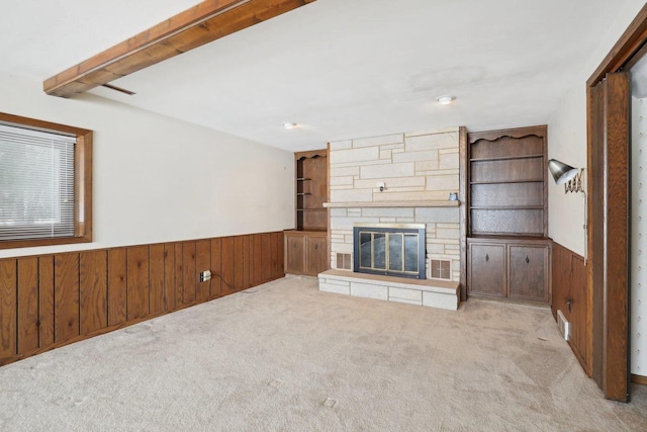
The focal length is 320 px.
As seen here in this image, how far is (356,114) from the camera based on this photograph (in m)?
3.69

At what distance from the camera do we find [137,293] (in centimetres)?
345

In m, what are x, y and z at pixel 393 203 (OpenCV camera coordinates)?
(0.97, -0.17, 4.41)

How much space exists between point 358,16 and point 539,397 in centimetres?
261

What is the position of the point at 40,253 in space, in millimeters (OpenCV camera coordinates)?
(-2402, 318, 2727)

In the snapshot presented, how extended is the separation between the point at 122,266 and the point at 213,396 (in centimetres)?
193

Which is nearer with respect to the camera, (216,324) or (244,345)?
(244,345)

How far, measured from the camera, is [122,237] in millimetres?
3312

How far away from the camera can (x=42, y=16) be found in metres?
1.83

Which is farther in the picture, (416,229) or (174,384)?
(416,229)

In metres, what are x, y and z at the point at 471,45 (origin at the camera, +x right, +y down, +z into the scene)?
(0.99, -1.14, 2.14)

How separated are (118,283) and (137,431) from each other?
75.7 inches

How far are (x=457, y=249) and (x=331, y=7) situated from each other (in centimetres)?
345

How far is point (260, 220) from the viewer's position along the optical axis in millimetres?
5180

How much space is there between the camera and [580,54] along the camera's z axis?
2.26 m

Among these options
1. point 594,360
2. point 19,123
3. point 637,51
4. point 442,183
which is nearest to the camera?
point 637,51

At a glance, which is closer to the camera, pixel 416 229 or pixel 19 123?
pixel 19 123

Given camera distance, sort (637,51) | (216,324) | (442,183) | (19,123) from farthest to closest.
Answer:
(442,183), (216,324), (19,123), (637,51)

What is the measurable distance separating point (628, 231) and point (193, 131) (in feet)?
14.0

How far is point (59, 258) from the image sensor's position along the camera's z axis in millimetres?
2834

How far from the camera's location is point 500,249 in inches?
161

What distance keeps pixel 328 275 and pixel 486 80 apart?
3.12 m

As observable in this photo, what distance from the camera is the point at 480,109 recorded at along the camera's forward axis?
3504 millimetres
